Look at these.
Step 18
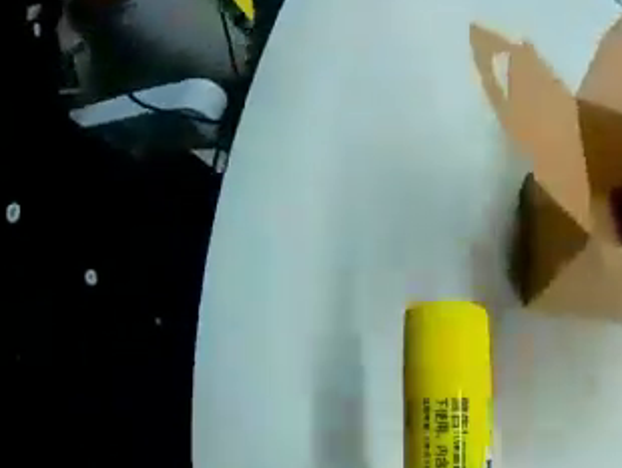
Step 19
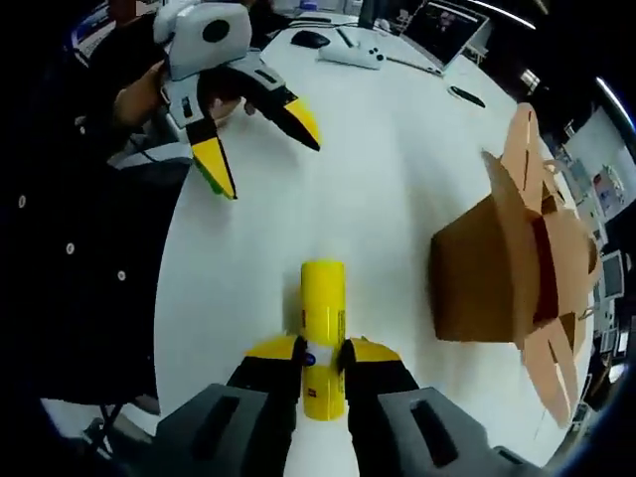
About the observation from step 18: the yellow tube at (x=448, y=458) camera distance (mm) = 92
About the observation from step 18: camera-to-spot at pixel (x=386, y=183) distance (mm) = 258
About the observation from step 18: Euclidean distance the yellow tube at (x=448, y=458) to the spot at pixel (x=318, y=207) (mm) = 179
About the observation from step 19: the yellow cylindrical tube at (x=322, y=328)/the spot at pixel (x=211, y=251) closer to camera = yellow cylindrical tube at (x=322, y=328)
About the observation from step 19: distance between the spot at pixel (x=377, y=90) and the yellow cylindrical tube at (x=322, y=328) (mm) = 338
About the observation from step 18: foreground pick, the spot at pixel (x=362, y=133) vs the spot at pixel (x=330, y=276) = spot at pixel (x=330, y=276)
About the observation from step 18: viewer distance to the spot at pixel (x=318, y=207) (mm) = 253
